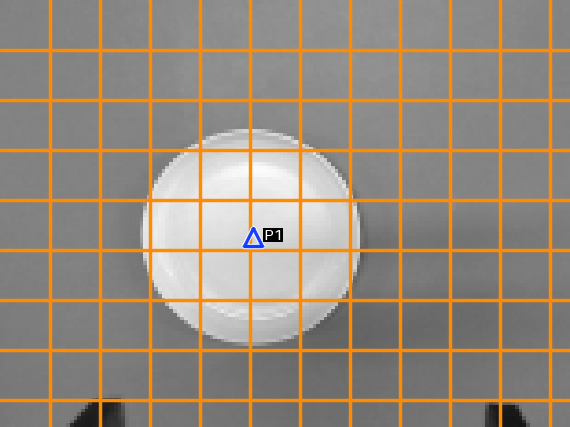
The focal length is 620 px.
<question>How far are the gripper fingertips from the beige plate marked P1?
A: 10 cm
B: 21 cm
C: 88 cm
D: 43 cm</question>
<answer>D</answer>
